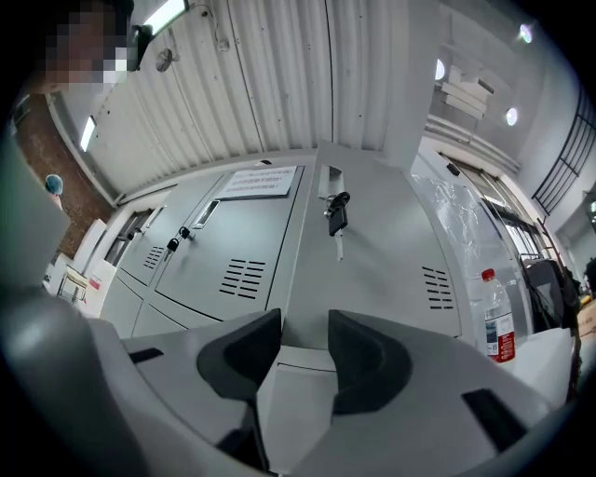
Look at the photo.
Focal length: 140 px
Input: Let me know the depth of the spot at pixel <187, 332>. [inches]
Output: Roughly 2 in
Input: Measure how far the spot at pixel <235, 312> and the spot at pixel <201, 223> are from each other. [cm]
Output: Roughly 24 cm
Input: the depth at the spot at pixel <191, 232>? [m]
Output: Roughly 0.29 m
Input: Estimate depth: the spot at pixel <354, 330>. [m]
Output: Roughly 0.07 m
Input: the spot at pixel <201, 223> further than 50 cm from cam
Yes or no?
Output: No
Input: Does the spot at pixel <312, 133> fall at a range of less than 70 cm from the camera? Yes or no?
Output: No
